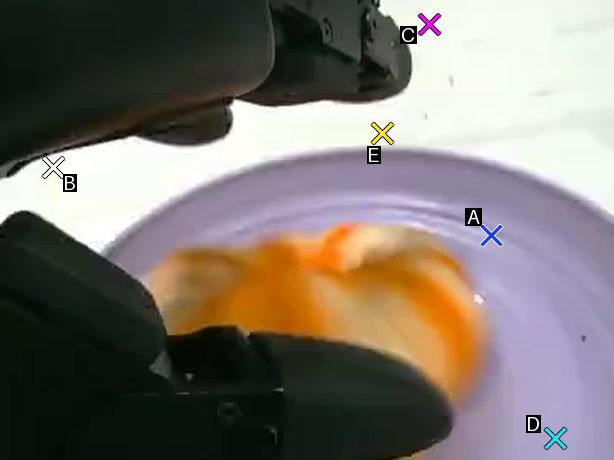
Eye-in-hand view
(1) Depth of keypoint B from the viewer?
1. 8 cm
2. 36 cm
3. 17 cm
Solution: 2
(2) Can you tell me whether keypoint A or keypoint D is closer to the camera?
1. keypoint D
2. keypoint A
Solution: 1
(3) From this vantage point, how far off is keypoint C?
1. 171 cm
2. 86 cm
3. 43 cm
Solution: 3
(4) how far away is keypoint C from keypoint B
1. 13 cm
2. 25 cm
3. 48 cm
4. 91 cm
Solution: 2
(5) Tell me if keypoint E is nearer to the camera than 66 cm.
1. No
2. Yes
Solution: 2
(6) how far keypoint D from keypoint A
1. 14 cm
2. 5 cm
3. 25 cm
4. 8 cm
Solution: 4
